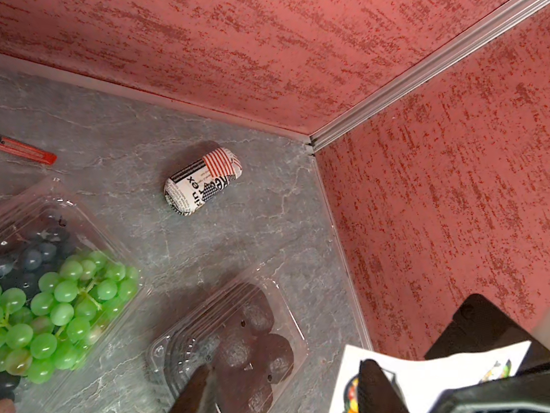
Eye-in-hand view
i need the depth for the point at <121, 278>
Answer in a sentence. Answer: The depth of the point at <121, 278> is 37.5 cm.
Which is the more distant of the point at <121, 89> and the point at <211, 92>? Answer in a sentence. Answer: Measured from the camera, the farther of the point at <121, 89> and the point at <211, 92> is the point at <211, 92>.
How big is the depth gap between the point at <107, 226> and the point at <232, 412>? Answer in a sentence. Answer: From the camera, the point at <107, 226> is more distant than the point at <232, 412> by 6.4 cm.
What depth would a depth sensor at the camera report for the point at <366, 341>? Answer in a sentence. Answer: The range from the camera to the point at <366, 341> is 78.5 cm.
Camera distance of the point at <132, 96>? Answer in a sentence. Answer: The estimated depth of the point at <132, 96> from the camera is 55.3 cm.
